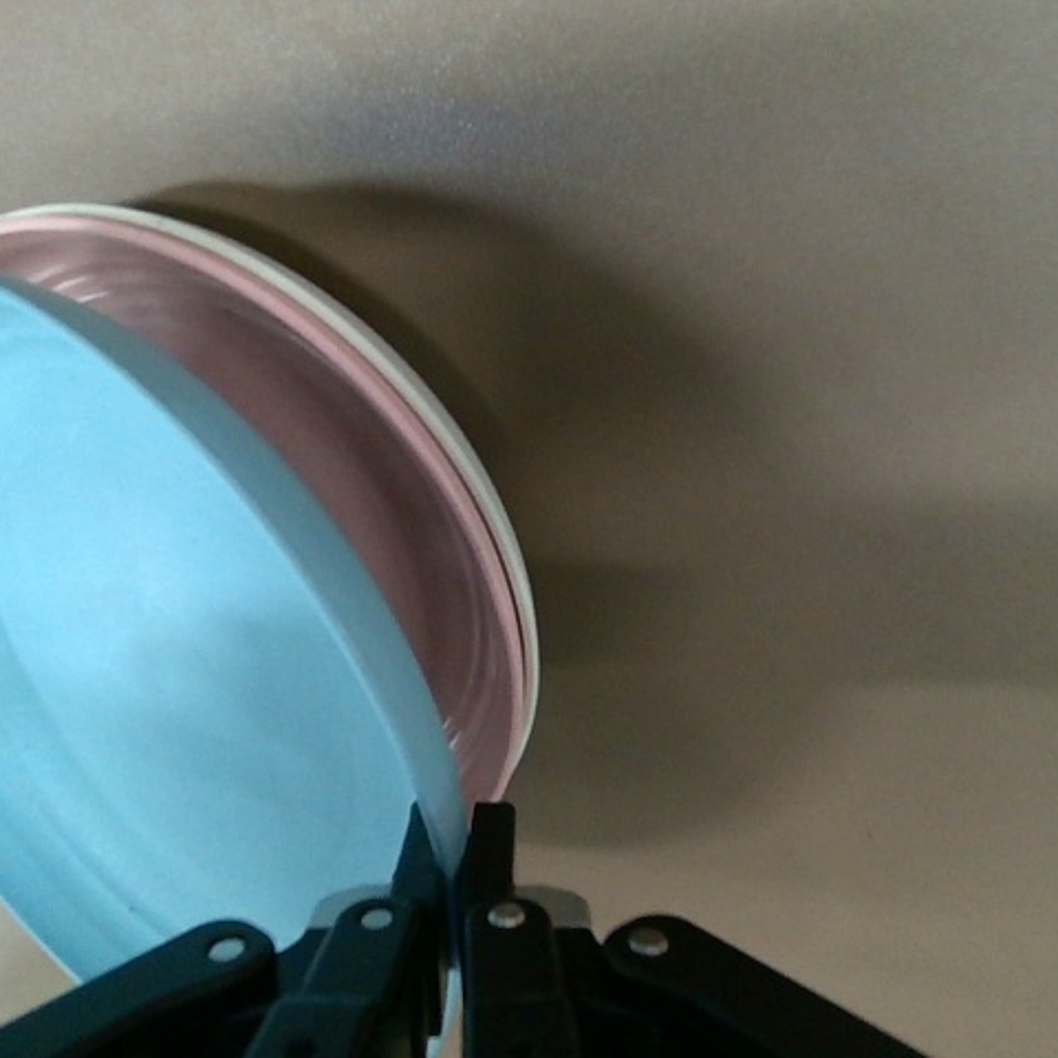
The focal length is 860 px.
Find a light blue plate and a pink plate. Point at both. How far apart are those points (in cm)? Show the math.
Light blue plate: at (126, 655), depth ~ 20.4 cm
Pink plate: at (292, 362), depth ~ 18.7 cm
Difference in the image plane ~ 8.0 cm
Depth difference = 20.4 - 18.7 = 1.7 cm
Straight-line distance = sqrt(difference in the image plane**2 + depth difference**2) = sqrt(8.0**2 + 1.7**2) = 8.2 cm
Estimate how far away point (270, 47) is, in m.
0.173
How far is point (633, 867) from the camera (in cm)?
26.3
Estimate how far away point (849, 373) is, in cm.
16.5
